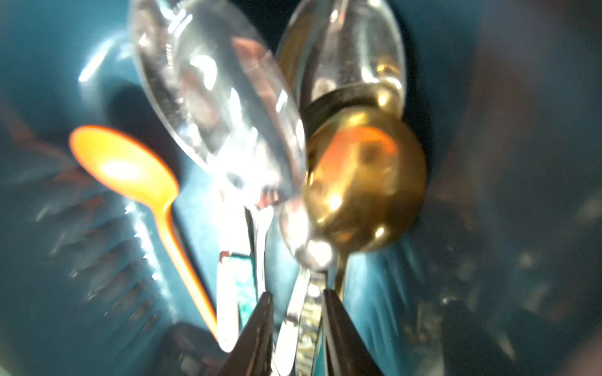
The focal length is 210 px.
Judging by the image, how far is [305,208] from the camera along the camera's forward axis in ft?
0.259

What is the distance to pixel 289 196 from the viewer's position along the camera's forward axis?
0.248 ft

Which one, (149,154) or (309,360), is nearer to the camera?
(149,154)

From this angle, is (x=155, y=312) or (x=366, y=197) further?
(x=155, y=312)

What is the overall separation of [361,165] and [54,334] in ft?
0.520

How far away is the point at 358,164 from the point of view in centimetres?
6.7

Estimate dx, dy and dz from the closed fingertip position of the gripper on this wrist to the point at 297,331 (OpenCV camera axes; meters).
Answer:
(0.000, 0.029, 0.027)

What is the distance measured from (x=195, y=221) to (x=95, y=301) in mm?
69

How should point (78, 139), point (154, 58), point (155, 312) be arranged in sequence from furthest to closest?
1. point (155, 312)
2. point (78, 139)
3. point (154, 58)

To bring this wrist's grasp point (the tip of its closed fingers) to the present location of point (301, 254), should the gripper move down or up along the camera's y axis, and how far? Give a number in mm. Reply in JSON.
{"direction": "up", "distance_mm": 23}

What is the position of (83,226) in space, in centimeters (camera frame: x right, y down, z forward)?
(-10.8, 2.0, 10.7)

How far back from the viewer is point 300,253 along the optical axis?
0.089 meters

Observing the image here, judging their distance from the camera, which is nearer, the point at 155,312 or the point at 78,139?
the point at 78,139

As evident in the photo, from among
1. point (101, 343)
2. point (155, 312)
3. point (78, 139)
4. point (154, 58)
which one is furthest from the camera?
point (155, 312)

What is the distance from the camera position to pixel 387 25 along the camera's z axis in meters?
0.062

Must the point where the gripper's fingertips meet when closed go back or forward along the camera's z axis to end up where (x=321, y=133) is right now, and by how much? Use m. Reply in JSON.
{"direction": "back", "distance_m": 0.025}

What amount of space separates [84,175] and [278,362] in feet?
0.493

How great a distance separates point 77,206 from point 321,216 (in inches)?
4.70

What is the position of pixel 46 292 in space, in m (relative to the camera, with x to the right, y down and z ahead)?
(-0.115, 0.046, 0.096)

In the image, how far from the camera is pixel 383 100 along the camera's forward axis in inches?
2.65

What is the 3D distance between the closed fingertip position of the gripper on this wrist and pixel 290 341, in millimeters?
50

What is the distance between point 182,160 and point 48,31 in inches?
2.29

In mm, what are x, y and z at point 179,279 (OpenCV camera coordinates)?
(-79, 60, 142)

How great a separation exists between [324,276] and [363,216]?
41 millimetres

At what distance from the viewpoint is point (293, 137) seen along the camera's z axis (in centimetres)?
6.5

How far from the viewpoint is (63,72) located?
0.085 metres

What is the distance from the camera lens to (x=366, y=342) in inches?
4.23
